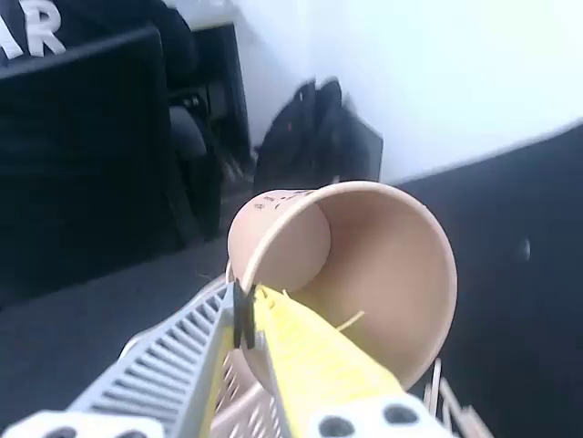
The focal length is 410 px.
Prompt: Is the distance from the camera to the point at column 415, row 407 greater than the distance to the point at column 245, row 58?
Response: No.

Prompt: dist the point at column 163, row 288 to the point at column 415, row 407? (Unit: cm)
Response: 46.6 cm.

Prompt: How far off is the point at column 465, row 176 from whoever took this picture? (Unit: cm)
Response: 58.7 cm.

Prompt: which is nearer, the point at column 169, row 401 or the point at column 163, row 288
Response: The point at column 169, row 401.

